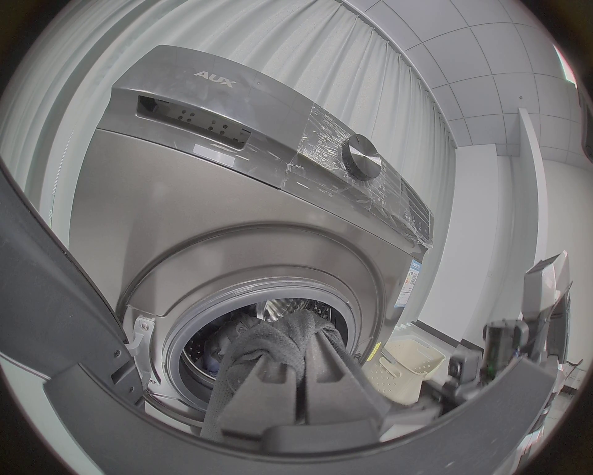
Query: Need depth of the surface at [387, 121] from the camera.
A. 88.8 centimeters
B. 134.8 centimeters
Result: A
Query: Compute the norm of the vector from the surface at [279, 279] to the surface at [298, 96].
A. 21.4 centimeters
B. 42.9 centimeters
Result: A
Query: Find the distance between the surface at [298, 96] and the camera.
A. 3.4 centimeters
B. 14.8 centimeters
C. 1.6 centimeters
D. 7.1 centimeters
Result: B
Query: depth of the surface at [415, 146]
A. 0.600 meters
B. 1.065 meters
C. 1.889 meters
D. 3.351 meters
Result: B
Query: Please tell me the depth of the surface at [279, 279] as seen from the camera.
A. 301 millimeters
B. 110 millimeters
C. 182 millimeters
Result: C
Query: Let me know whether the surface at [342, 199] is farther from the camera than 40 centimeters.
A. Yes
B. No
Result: B
